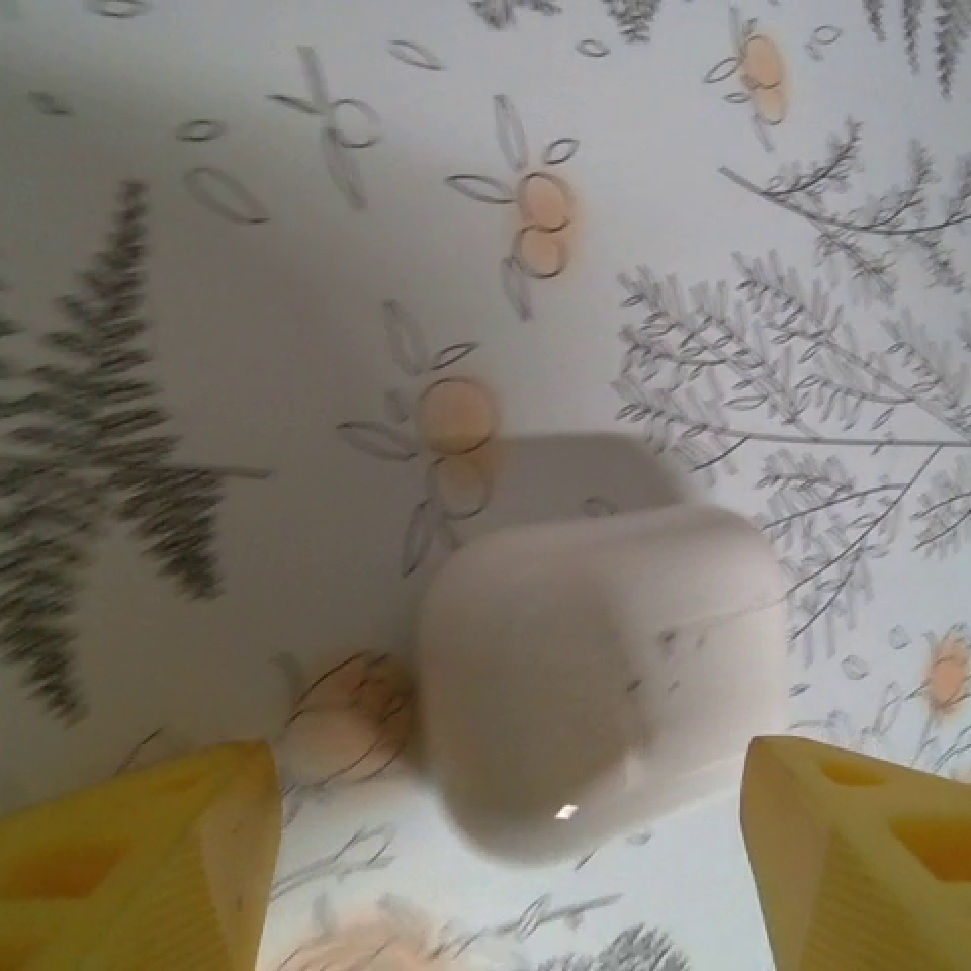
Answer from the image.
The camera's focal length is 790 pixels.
the white charging case at <603, 656> measured width (cm): 5.3
